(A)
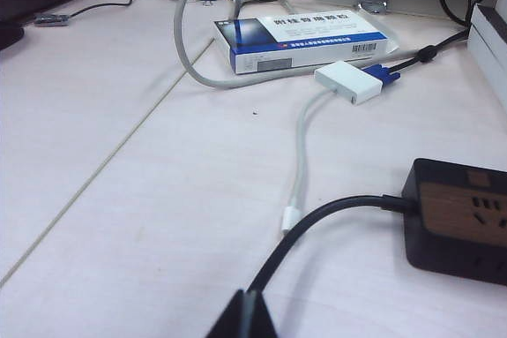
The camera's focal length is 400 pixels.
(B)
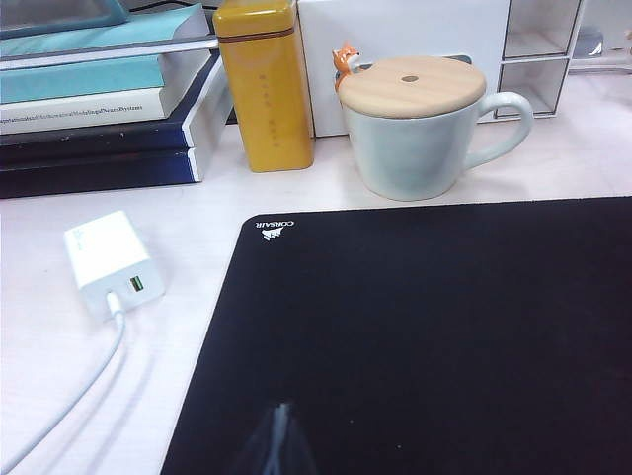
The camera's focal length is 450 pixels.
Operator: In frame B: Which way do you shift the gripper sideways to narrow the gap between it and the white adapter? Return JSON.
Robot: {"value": "left"}
